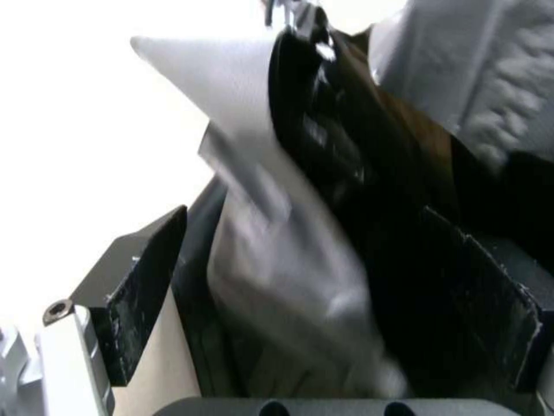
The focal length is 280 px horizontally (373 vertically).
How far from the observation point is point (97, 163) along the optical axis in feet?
0.55

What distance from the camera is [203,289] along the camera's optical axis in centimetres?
16.4

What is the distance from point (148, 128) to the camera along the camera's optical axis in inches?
7.17

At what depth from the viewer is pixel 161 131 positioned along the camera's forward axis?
0.19m

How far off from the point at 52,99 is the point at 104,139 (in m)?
0.03

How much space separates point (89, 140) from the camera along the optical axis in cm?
16.6

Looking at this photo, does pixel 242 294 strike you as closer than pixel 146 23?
Yes

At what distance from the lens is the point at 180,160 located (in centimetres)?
19.2

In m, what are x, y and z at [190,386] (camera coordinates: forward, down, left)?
(0.194, 0.092, 0.060)

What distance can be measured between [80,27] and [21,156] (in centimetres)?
6.5

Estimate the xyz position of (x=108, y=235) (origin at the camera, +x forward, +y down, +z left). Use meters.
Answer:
(0.170, 0.012, 0.102)

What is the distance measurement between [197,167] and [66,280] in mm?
92

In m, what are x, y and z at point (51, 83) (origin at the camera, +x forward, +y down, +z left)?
(0.158, -0.053, 0.128)

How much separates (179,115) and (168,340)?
0.371 ft

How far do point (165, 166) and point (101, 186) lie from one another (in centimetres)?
3.8

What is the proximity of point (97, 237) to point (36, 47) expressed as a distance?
0.09m

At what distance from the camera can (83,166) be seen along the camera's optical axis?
0.540 ft

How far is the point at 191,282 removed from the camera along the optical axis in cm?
16.6

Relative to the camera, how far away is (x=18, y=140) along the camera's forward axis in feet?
0.49
